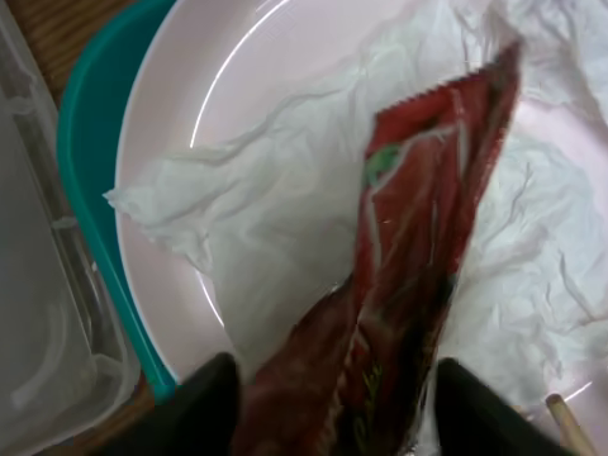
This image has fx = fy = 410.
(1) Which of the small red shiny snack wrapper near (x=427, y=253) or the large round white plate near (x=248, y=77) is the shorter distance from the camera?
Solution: the small red shiny snack wrapper
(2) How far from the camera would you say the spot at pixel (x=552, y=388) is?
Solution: 121mm
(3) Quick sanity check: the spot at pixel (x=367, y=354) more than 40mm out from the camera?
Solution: yes
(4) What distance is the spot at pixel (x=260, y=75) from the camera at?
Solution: 133mm
